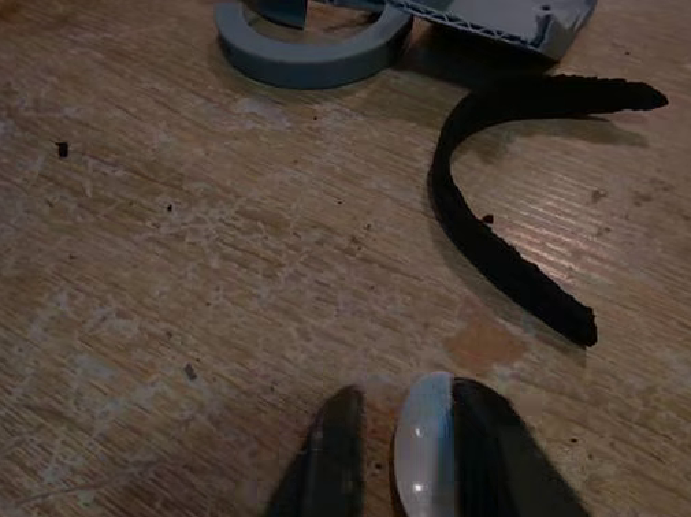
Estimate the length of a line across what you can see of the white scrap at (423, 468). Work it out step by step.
Physical span: about 1.1 cm
Edge pixels: (393, 471), (455, 465)
Span in the image = sqrt((455 - 393)^2 + (471 - 465)^2) = 62 px
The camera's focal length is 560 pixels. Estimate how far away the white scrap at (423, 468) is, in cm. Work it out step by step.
Distance from the camera = focal length * physical span / span in the image = 560 * 1.1 / 62 = 9.9 cm
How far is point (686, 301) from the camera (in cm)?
12.7
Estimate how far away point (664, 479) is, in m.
0.11
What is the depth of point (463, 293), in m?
0.13
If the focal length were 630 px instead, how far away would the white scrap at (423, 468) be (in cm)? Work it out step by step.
Distance from the camera = focal length * physical span / span in the image = 630 * 1.1 / 62 = 11.2 cm
